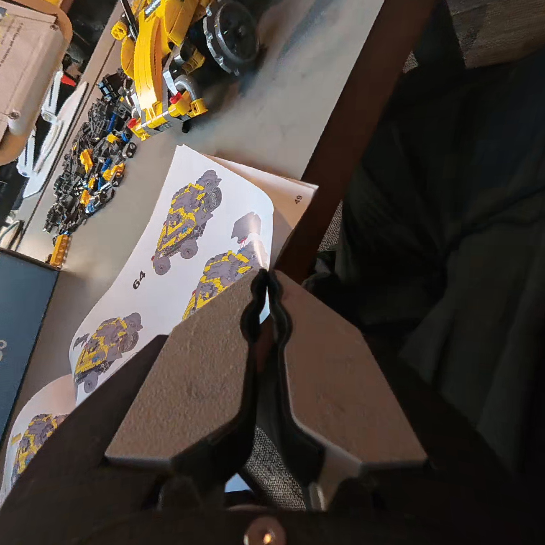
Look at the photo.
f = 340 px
What's the distance to the spot at (431,345) from the camera position?
=> 7.8 in
Now find how far the spot at (429,3) is from the spot at (431,345).
=> 7.2 in
From where this photo was taken, how far away is the spot at (325,244)?
=> 23.1 in
Depth reading at the spot at (280,137)?
=> 7.4 in
If I'm looking through this camera, how far away is the spot at (537,91)?
=> 8.9 in
The spot at (256,194) is how far from the camera?
=> 6.7 in
Of the two, the spot at (429,3) and the spot at (67,323), which one is farther back?
=> the spot at (67,323)
Any idea how far the spot at (280,137) is from the spot at (256,194)?
=> 1.6 in
